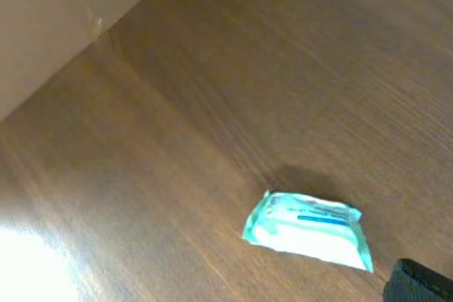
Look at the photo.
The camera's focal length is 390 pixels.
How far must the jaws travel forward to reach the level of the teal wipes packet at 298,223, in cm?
About 24.6cm
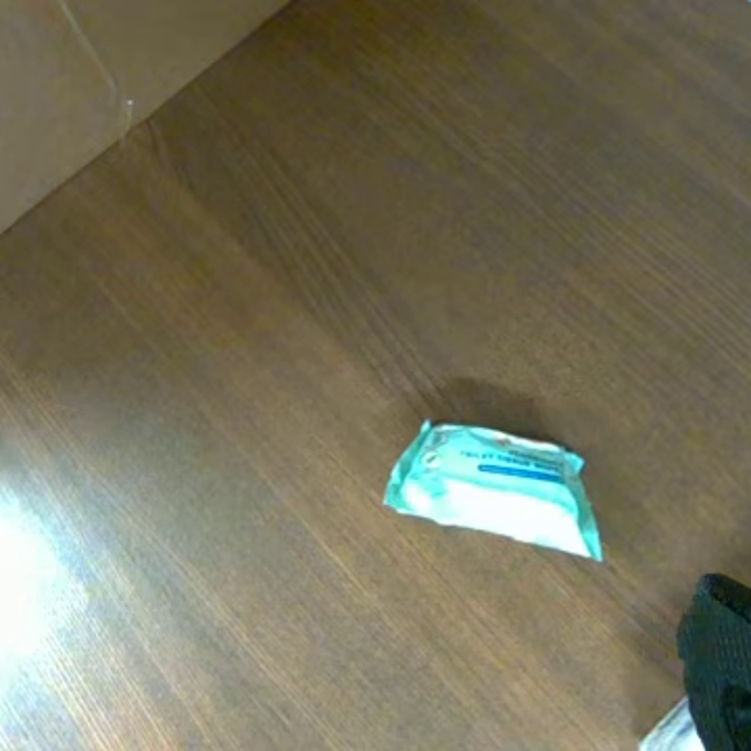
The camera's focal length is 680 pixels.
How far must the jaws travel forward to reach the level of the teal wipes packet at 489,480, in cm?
About 25.4cm
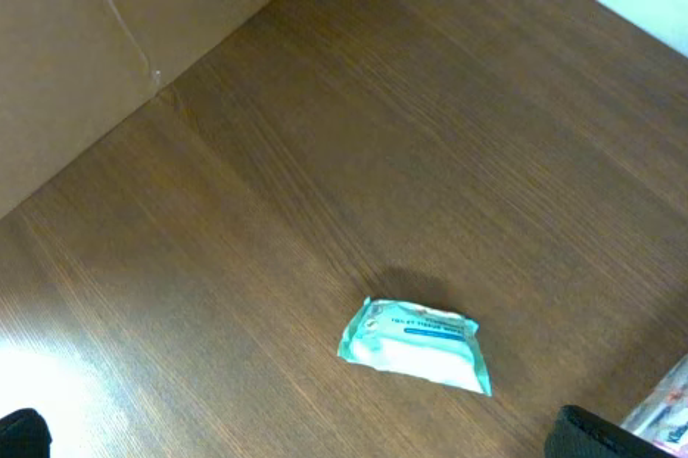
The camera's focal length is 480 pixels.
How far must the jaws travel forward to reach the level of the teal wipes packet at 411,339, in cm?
About 25.2cm
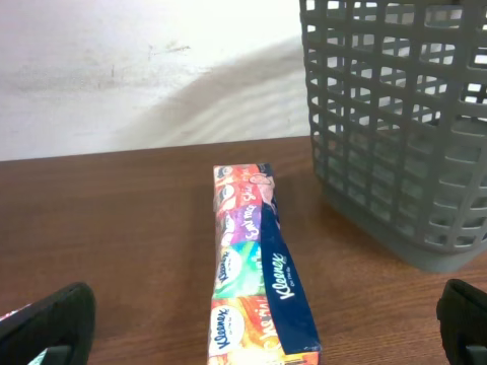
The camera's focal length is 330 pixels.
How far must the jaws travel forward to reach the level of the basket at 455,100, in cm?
About 15.4cm
